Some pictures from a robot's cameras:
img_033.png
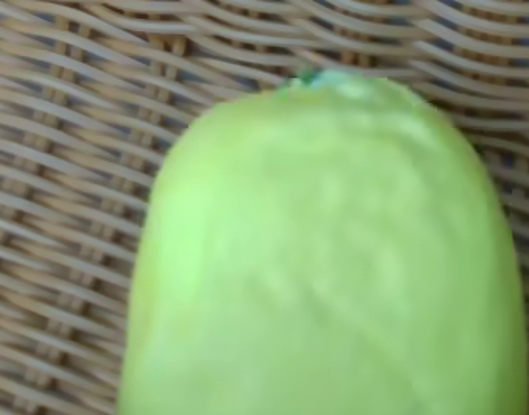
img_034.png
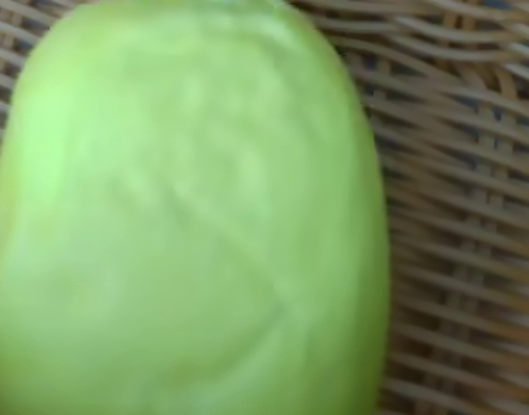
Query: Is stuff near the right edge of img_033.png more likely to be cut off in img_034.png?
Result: no
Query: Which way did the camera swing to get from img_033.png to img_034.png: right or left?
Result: right
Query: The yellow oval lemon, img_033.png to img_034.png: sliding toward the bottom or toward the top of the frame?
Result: toward the top
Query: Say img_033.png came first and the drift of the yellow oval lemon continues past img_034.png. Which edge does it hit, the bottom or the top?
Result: the top
